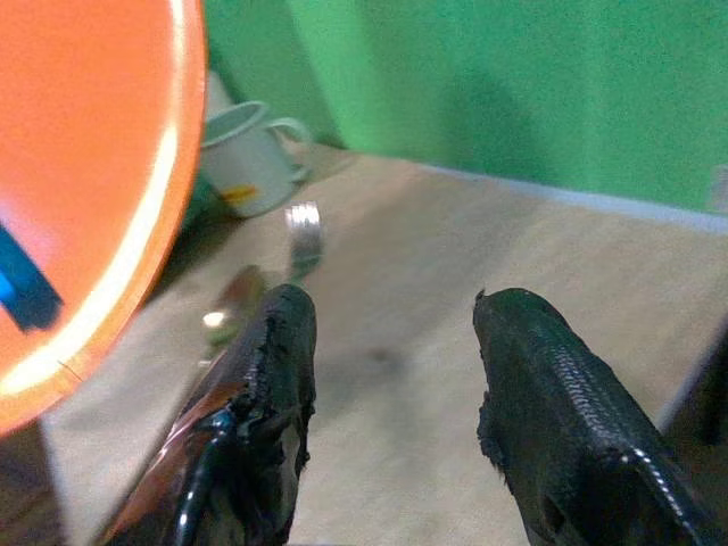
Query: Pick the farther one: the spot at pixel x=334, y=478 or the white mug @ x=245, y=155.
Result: The white mug @ x=245, y=155.
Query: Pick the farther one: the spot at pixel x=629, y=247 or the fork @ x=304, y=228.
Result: The fork @ x=304, y=228.
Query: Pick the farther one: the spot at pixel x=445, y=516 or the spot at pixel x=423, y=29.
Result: The spot at pixel x=423, y=29.
